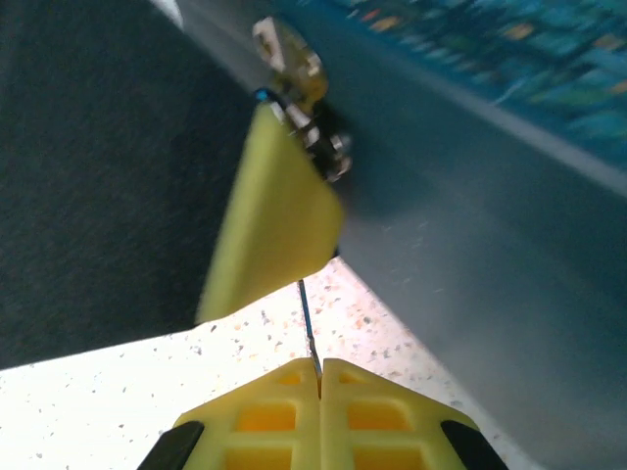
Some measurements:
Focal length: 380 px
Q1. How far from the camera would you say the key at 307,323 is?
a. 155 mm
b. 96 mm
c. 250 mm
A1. a

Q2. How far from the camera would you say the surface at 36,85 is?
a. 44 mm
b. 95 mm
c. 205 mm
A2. a

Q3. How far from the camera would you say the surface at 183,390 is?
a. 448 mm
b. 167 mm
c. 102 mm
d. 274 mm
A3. b

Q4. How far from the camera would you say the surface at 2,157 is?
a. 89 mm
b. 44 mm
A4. b

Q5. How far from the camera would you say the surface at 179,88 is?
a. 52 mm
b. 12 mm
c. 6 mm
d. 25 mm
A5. a

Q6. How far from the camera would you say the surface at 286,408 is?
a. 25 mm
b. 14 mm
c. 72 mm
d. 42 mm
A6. c

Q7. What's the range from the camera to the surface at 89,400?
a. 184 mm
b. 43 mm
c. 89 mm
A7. a

